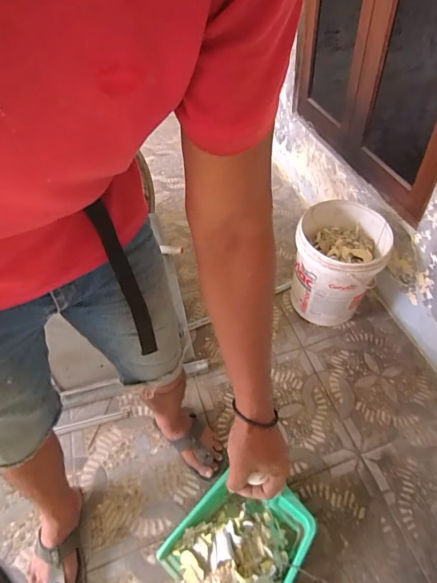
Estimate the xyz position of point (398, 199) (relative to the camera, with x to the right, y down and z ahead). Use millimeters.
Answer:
(616, -312, 1199)

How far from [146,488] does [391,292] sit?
1.04 m

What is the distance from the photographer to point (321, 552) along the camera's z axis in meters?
0.92

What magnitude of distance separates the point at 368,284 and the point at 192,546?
88.2 centimetres

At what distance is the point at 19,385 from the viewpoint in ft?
1.86

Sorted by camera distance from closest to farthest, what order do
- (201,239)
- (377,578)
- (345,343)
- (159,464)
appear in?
(201,239), (377,578), (159,464), (345,343)

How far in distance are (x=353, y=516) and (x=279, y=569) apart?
24.0cm

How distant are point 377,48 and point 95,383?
4.442 feet

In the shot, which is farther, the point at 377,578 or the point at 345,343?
the point at 345,343

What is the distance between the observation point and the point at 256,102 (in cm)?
27.2

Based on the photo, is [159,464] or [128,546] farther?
[159,464]

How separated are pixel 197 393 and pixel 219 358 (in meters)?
0.14

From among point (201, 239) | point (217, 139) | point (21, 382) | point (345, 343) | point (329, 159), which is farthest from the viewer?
point (329, 159)

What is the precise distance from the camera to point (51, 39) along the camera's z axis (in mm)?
192

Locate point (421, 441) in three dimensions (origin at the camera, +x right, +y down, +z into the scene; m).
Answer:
(0.613, 0.448, 1.059)

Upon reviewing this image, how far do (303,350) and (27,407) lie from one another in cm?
92.3

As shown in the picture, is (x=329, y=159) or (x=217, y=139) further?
(x=329, y=159)

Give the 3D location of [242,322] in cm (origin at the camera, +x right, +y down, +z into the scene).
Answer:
(3.0, 3.5, 42.2)

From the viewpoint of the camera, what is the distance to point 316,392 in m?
1.21

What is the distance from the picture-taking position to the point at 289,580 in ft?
2.79

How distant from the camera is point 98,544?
0.99 metres

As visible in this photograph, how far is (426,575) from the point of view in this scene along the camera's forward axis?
872 millimetres

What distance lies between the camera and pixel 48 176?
0.27 m
